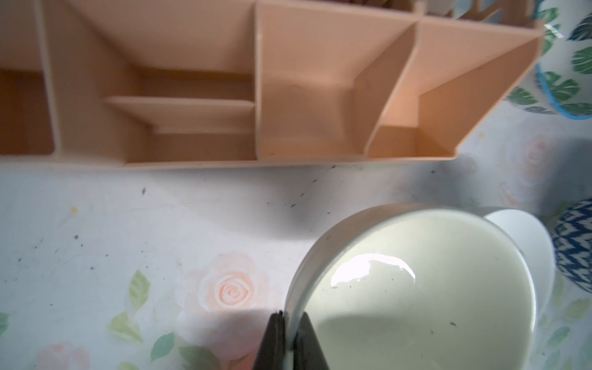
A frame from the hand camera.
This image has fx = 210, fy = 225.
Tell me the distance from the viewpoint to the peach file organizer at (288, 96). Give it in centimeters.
15.4 cm
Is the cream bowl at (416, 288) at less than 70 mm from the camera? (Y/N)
N
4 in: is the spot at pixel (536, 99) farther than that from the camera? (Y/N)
Y
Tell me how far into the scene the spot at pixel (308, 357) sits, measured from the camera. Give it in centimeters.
6.5 cm
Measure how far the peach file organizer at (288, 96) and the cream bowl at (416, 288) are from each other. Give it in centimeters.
14.6 cm
